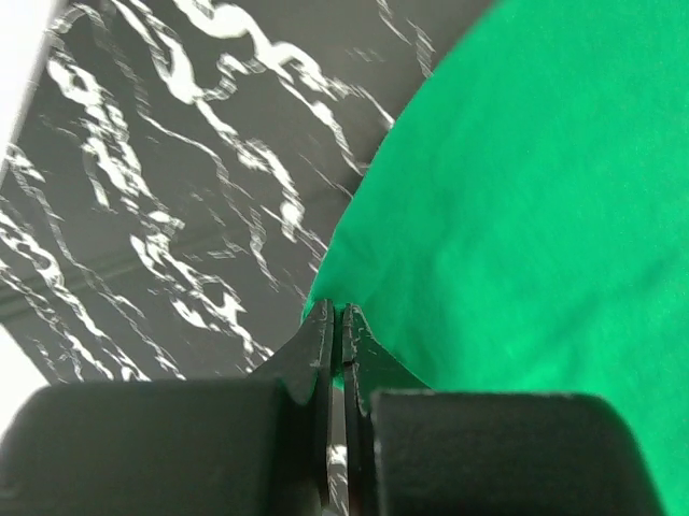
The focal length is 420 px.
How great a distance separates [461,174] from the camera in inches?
7.93

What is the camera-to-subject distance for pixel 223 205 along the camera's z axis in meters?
0.252

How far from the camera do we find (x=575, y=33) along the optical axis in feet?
0.534

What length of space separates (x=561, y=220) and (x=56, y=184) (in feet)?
1.112

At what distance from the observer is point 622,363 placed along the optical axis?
196 millimetres

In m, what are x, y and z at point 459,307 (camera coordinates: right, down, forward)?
(0.060, 0.024, 0.222)

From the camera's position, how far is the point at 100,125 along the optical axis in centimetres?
27.4

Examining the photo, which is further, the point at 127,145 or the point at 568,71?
the point at 127,145

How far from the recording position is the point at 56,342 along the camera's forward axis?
1.229 feet

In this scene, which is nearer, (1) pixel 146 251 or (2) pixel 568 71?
(2) pixel 568 71

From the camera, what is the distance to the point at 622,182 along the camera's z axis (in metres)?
0.177

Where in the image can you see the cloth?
(516, 195)

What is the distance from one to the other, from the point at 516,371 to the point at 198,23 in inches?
9.88

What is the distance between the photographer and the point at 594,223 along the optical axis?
0.612 ft

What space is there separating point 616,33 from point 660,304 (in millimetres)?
115

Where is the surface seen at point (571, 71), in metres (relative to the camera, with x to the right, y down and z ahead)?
(0.092, -0.078, 0.169)

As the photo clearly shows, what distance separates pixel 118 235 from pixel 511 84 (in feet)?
0.882

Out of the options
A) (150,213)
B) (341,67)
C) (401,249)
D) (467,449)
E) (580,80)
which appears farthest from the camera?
(150,213)
